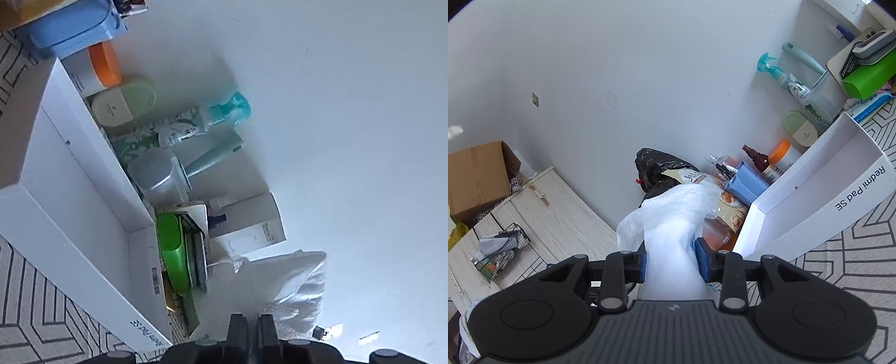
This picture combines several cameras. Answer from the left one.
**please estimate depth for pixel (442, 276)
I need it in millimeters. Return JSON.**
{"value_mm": 1164}

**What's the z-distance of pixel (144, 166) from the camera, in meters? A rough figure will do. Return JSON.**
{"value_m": 0.56}

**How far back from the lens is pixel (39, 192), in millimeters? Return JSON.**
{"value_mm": 317}

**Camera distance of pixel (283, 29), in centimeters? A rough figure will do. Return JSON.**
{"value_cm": 55}

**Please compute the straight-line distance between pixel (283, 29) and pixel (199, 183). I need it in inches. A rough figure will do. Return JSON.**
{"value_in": 12}

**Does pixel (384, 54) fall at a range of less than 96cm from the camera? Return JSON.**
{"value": true}

